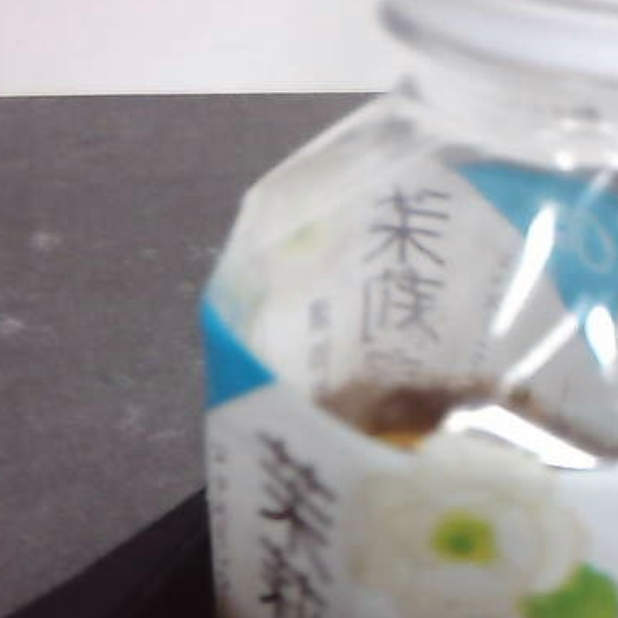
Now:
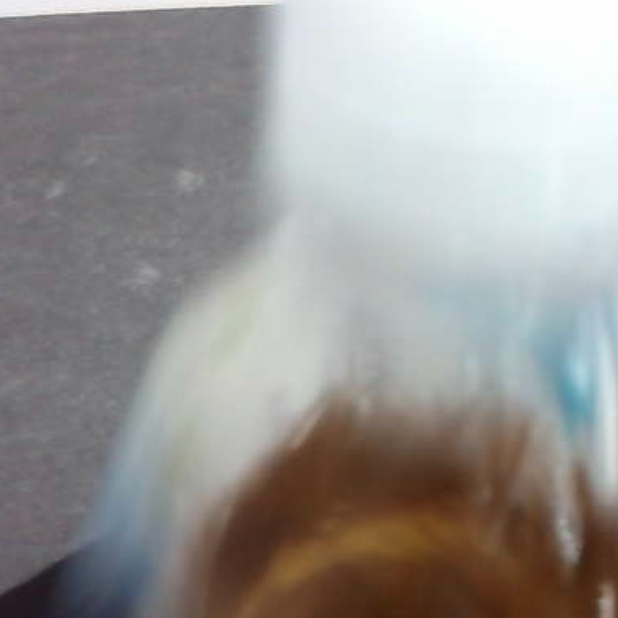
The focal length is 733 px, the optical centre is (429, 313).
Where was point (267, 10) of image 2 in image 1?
[110, 98]
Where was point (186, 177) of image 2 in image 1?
[42, 239]
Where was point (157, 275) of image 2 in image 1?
[23, 325]
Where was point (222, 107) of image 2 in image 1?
[72, 179]
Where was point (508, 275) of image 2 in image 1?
hidden
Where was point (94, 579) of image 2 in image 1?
on the gripper
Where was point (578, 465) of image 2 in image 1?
hidden
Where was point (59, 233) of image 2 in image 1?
out of view
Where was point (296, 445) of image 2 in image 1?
hidden
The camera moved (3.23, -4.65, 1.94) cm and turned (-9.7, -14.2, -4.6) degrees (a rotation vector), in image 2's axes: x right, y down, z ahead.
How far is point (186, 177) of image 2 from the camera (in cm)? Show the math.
In image 1: (42, 239)
Lens distortion: small
Without the rotation = (42, 239) rotated by (9.7, 14.2, 4.6) degrees = (254, 100)
Shift in y = 100 − 177 = -77 px
Pixels from centre = 100 − 313 = -213 px
Depth = (focal length × move down − pixels from centre × move ahead) / shift = (733 × (-4.65) − (-213) × 1.94) / (-77) = (-3408.45 − (-413.22)) / (-77) = -2995.23 / (-77) = 38.9 cm
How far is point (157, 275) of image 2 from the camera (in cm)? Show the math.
In image 1: (23, 325)
Lens distortion: small
Without the rotation = (23, 325) rotated by (9.7, 14.2, 4.6) degrees = (237, 181)
Shift in y = 181 − 275 = -94 px
Pixels from centre = 181 − 313 = -132 px
Depth = (focal length × move down − pixels from centre × move ahead) / shift = (733 × (-4.65) − (-132) × 1.94) / (-94) = (-3408.45 − (-256.08)) / (-94) = -3152.37 / (-94) = 33.5 cm
